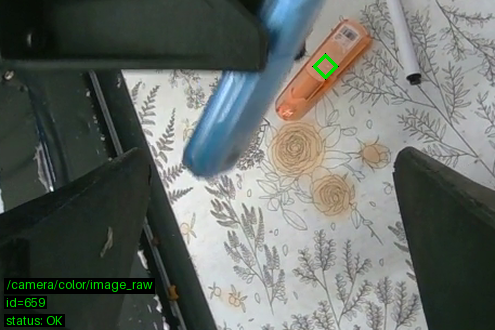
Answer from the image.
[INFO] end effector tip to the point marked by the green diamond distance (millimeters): 188
